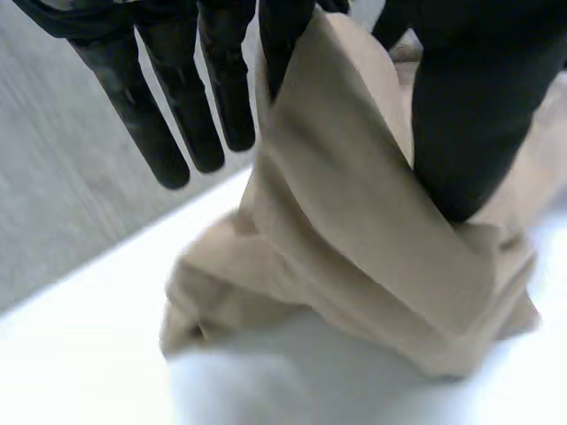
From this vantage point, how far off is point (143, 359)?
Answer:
12.1 inches from the camera.
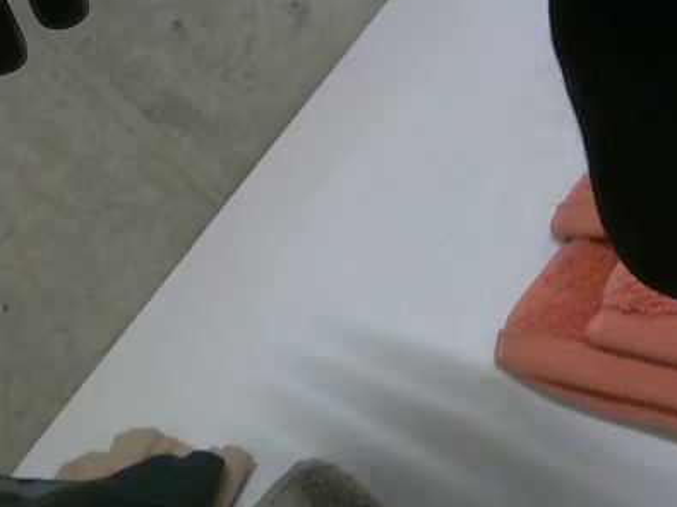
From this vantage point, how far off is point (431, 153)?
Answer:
17.6 inches from the camera.
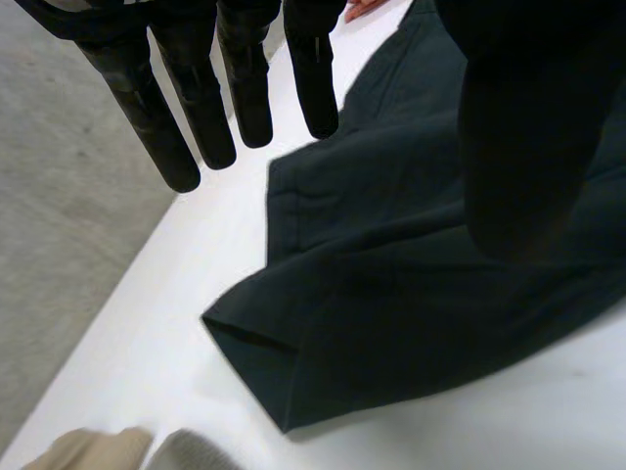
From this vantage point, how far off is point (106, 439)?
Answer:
12.3 inches from the camera.
